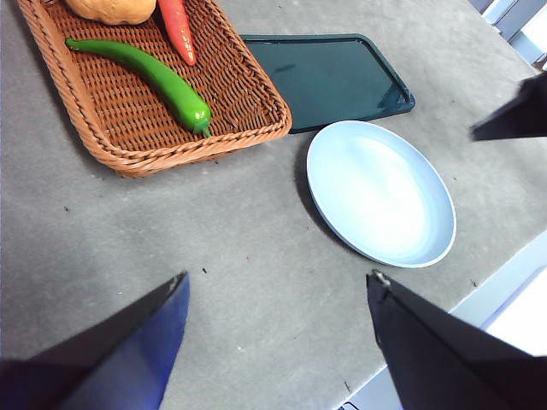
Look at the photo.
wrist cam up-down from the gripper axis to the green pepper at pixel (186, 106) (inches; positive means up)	+1.2
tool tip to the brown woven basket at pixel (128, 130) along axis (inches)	10.0
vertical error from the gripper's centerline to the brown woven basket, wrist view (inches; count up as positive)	+0.4
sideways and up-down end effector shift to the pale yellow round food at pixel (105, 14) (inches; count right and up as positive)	(-7.1, +4.5)
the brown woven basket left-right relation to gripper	left
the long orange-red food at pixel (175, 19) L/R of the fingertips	left
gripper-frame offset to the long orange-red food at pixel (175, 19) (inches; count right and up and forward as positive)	(-4.5, +4.5, +14.1)
